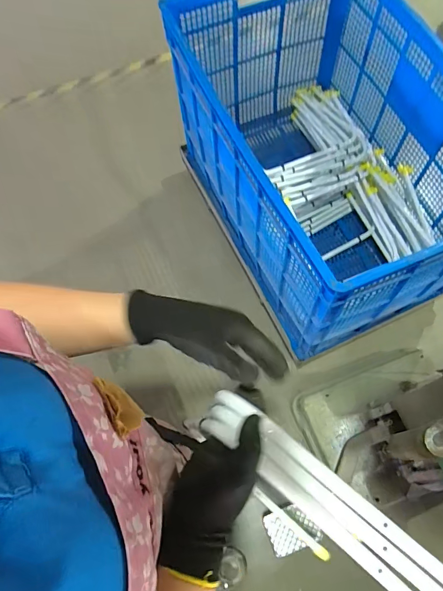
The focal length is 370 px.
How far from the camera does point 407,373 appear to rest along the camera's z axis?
4.055ft

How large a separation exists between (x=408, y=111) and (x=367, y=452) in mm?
1144

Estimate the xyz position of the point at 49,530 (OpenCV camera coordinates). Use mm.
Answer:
(-79, 109, 164)

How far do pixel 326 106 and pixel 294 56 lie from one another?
0.208m

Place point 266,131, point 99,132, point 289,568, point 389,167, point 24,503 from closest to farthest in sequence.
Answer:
point 24,503 < point 289,568 < point 389,167 < point 266,131 < point 99,132

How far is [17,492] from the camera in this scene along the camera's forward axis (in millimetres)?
170

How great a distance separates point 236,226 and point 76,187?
131.5 centimetres

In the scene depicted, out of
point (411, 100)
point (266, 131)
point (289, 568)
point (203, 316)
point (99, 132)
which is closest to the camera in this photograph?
point (203, 316)

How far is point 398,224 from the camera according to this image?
141.4cm

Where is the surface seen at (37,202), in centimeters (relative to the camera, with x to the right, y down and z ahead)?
(-104.2, -49.4, 244.1)

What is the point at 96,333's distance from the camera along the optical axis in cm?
38.3

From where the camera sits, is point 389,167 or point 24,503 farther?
point 389,167

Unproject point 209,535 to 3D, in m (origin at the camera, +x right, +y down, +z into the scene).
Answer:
(-0.010, 0.206, 0.291)

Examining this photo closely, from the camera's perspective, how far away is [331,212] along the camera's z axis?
5.108ft

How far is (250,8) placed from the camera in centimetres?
133.5

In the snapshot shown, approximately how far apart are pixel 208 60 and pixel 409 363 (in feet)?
4.115

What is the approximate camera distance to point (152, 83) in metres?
1.910

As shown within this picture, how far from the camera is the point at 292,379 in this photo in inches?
56.28

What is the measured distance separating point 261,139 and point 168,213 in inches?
22.66

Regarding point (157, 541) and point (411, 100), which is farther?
point (411, 100)

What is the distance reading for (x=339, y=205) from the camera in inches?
60.62

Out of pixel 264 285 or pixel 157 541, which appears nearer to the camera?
pixel 157 541

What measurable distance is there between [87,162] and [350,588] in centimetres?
230.8
